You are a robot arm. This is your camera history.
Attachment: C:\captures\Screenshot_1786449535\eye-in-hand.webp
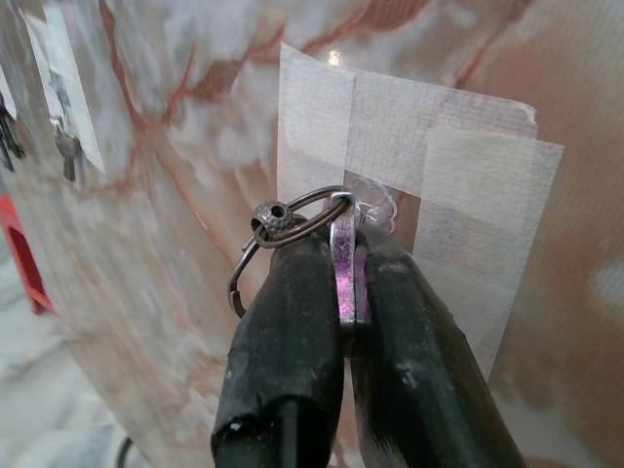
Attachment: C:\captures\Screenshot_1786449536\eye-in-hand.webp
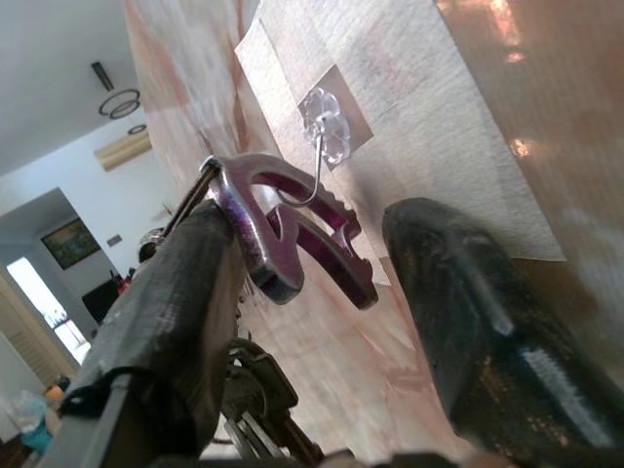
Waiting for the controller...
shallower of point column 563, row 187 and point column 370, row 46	Point column 563, row 187
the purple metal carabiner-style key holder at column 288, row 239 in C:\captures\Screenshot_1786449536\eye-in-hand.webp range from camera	9 cm
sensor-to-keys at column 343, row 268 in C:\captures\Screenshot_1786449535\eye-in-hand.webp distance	9 cm
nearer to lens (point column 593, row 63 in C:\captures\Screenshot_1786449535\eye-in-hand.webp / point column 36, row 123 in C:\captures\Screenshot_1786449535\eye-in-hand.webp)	Point column 593, row 63 in C:\captures\Screenshot_1786449535\eye-in-hand.webp
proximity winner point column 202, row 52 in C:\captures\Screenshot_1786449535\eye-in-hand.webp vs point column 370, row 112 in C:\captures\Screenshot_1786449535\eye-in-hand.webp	Point column 370, row 112 in C:\captures\Screenshot_1786449535\eye-in-hand.webp
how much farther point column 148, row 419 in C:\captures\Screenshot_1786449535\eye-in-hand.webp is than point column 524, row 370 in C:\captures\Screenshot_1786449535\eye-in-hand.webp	43 cm
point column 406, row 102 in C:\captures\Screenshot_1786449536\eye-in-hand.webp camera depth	8 cm
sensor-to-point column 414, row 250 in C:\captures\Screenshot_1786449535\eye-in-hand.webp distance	13 cm
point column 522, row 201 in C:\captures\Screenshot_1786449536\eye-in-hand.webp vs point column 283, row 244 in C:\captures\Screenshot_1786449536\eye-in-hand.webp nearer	Point column 522, row 201 in C:\captures\Screenshot_1786449536\eye-in-hand.webp
